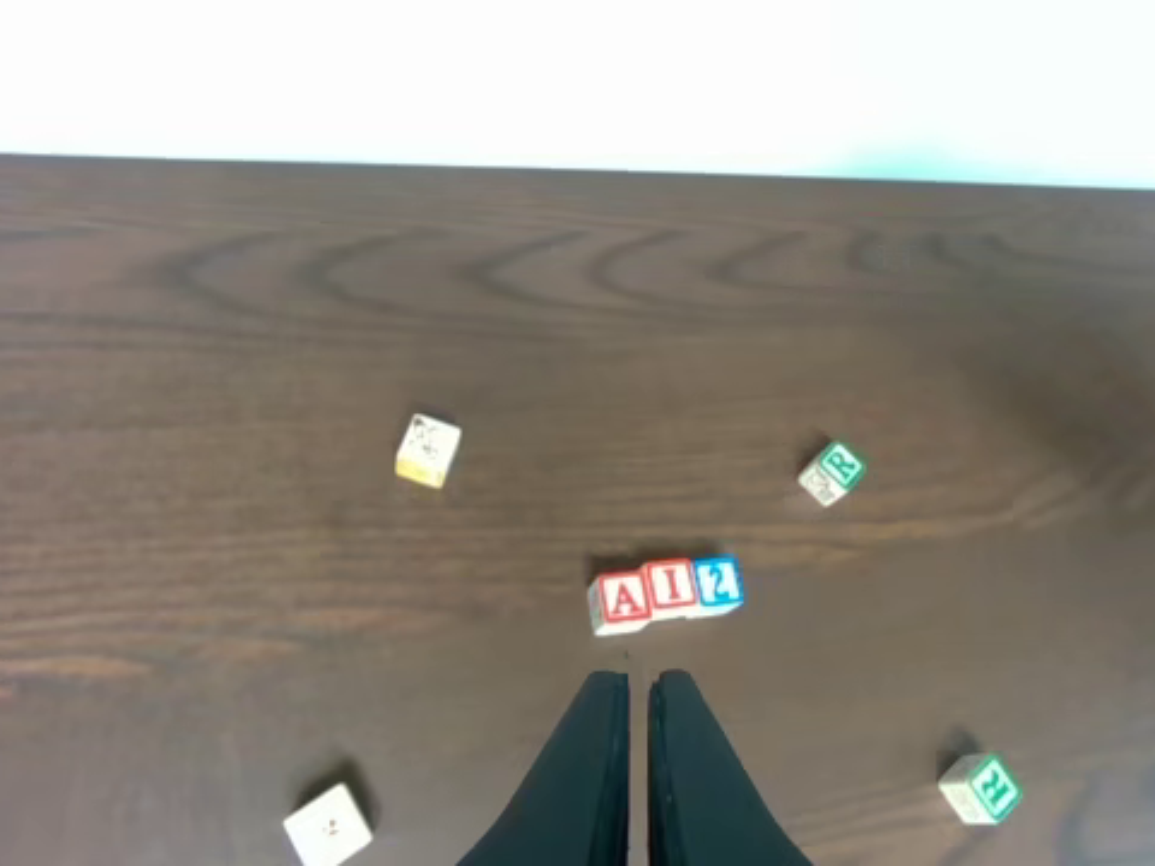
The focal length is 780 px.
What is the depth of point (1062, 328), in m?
0.722
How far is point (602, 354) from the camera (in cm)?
56.9
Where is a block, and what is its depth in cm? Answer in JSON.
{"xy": [978, 785], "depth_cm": 47.1}
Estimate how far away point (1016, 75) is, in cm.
67.5
